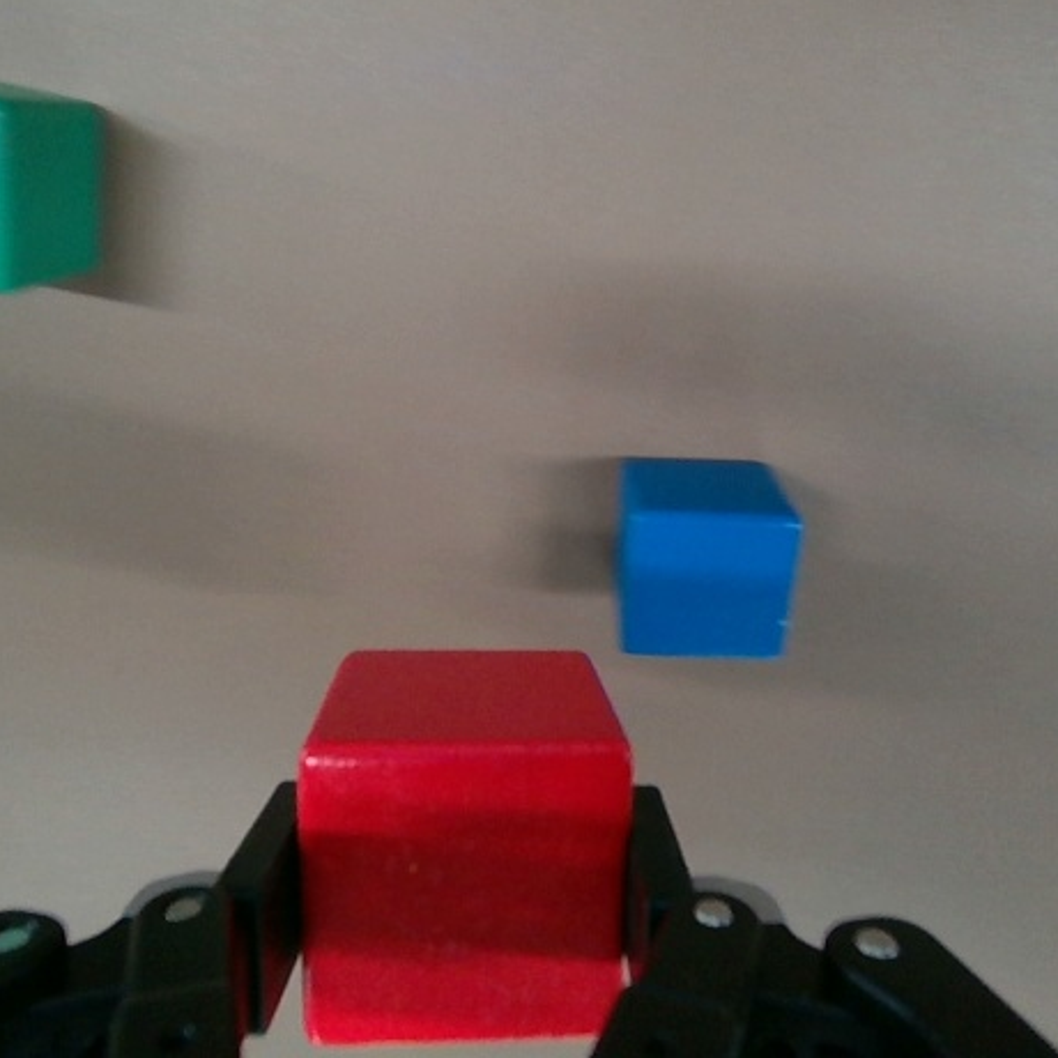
Q1. For the blue block at (709, 527) to be kept by the crop, which half of the frame should be trimmed off, right or left?
A1. Left.

Q2. To pass between the red block at (465, 776) and the blue block at (709, 527) without going around either, which side of the blue block at (709, 527) should the fingers skim past, left or right?
A2. Left.

